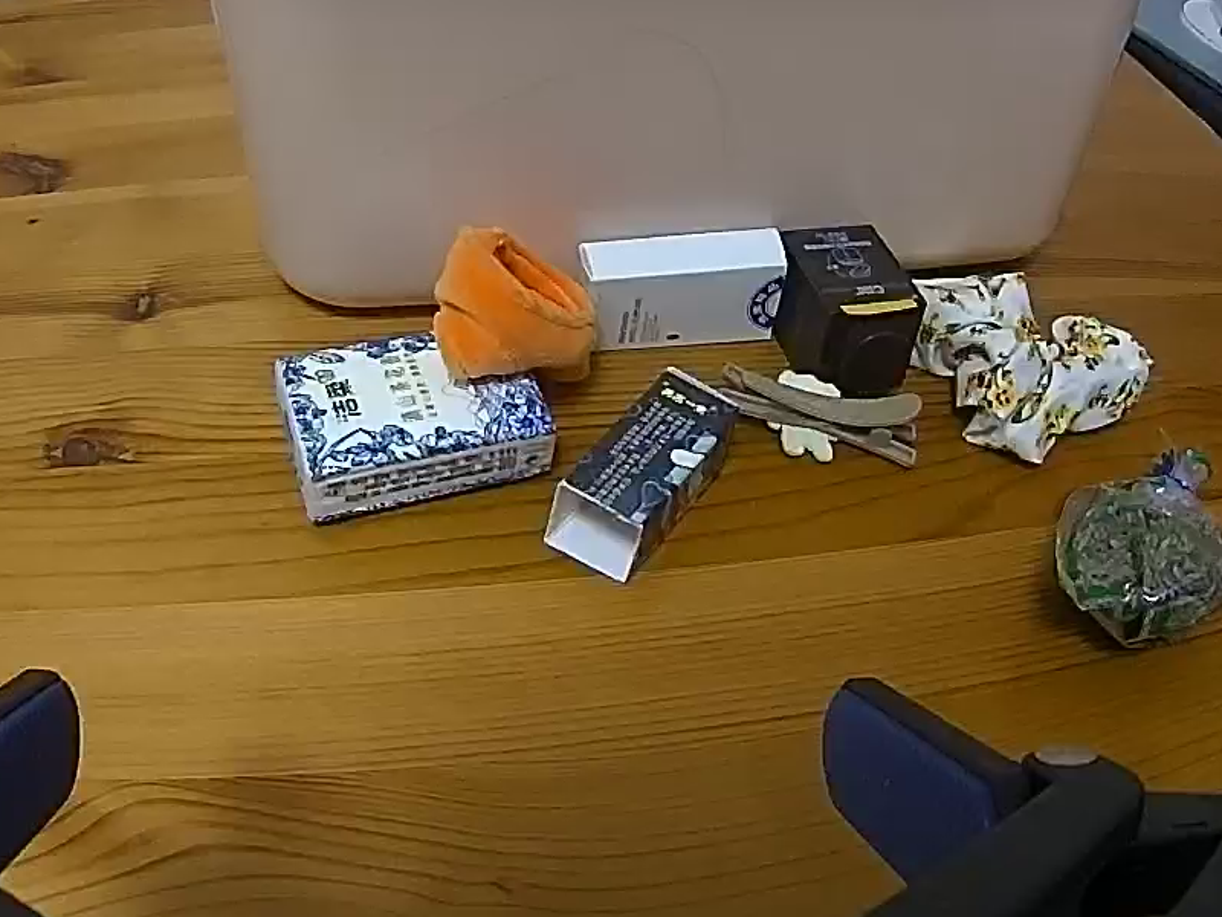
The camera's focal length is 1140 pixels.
Query: Quick one: in the image, is the beige plastic tub @ <669, 26> down or up from the blue-and-white patterned box @ <410, 424>?
Result: Up.
Query: Measured against the floral fabric scrunchie, does the orange cloth pouch sit left or right in the frame?
Result: Left.
Query: which direction does the blue-and-white patterned box @ <410, 424> need to be dragged to reach the floral fabric scrunchie, right or left?
Result: Right.
Query: Find the black cube box @ <848, 304> in the image. Is the orange cloth pouch to the right or left of it?
Result: Left.
Query: Which direction in the image, down or up, should the beige plastic tub @ <669, 26> be moved toward the black cube box @ <848, 304>?
Result: Down.
Query: Is the blue-and-white patterned box @ <410, 424> sitting left or right of the beige plastic tub @ <669, 26> in the photo?
Result: Left.
Query: Looking at the frame, which way is the orange cloth pouch from the beige plastic tub @ <669, 26>, up or down?
Result: Down.
Query: Looking at the picture, is the floral fabric scrunchie down or up from the beige plastic tub @ <669, 26>? Just say which.
Result: Down.
